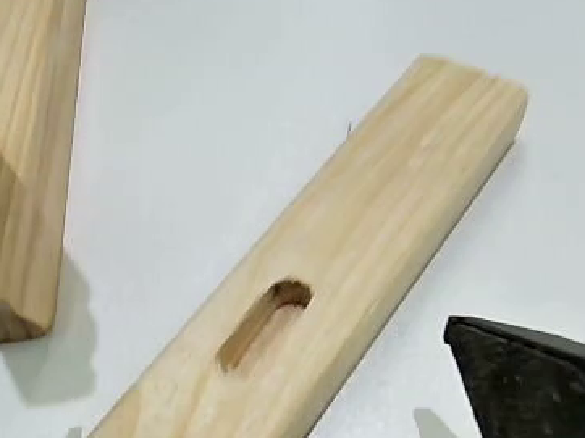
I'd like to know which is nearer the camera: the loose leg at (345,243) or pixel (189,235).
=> the loose leg at (345,243)
